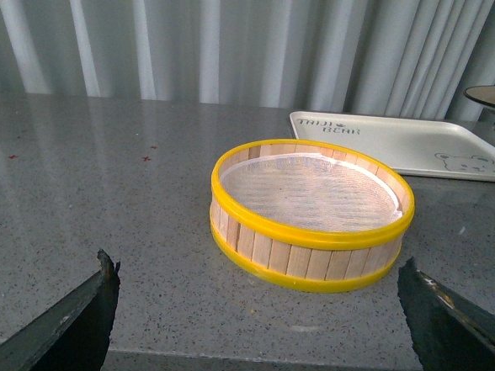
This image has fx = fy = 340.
Suppose you drive the end effector forward by 10 inches. Would you still come up short of the steamer basket located at (294, 252)? True or false? false
Should you shift left or right to be lined up with the steamer basket located at (294, 252)? right
